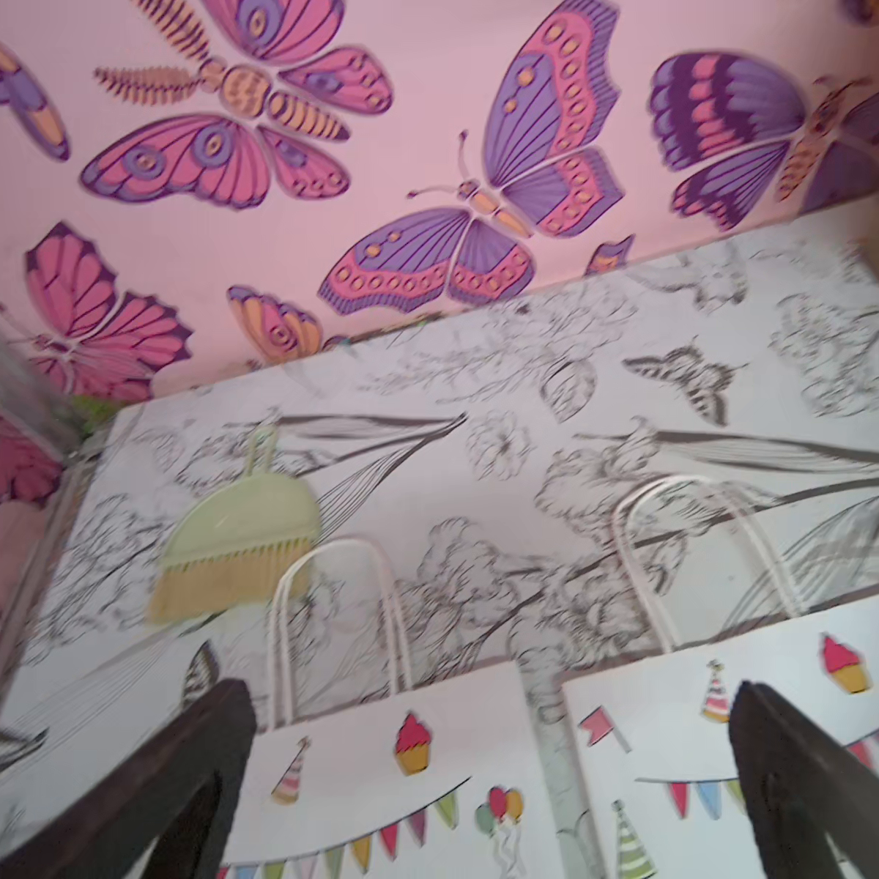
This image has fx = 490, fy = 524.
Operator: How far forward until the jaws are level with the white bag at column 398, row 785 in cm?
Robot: 8.7
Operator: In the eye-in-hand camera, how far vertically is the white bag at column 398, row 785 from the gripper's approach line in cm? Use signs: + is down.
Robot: 17.8
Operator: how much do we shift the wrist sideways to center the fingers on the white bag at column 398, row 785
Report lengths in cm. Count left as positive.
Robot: 5.0
